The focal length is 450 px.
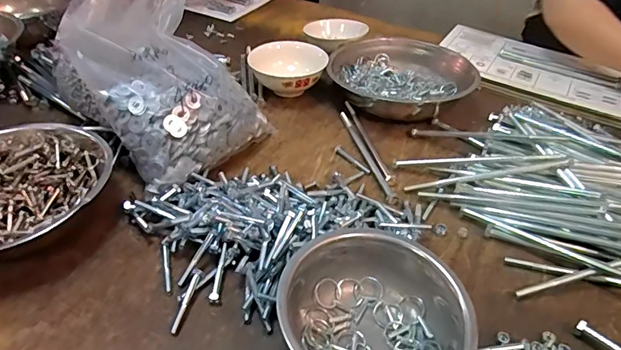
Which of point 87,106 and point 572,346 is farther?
point 87,106

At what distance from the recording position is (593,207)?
22.48 inches

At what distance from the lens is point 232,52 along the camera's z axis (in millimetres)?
990

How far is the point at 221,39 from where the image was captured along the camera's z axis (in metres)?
1.032

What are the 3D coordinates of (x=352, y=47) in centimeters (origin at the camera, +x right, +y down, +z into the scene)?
(8.0, -24.5, 87.2)

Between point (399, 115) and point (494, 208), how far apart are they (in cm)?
23.7

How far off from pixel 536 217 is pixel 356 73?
0.428 meters

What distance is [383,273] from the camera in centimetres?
49.1

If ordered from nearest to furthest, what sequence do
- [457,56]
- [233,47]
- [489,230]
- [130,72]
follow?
[489,230] < [130,72] < [457,56] < [233,47]

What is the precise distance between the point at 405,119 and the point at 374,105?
0.061 m

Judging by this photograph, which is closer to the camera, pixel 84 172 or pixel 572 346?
pixel 572 346

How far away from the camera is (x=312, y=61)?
33.32 inches

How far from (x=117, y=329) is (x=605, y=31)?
970mm

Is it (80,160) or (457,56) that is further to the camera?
(457,56)

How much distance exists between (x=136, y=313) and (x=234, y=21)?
2.777 ft

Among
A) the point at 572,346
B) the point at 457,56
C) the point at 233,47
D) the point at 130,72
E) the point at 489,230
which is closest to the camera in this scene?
the point at 572,346

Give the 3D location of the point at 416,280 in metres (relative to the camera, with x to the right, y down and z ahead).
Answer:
(0.114, 0.113, 0.486)

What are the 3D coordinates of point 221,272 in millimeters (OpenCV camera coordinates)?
(-98, 107, 499)

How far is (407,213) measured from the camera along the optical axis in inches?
23.48

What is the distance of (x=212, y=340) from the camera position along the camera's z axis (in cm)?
44.9

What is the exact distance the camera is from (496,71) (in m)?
0.937

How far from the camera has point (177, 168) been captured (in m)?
0.587

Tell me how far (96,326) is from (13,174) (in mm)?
237
